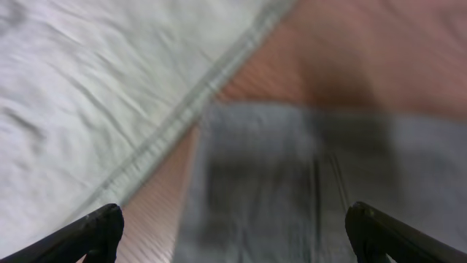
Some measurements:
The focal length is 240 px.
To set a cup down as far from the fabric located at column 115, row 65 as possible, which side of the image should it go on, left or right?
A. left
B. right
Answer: B
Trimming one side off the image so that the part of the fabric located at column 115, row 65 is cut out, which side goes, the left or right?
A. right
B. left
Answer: B
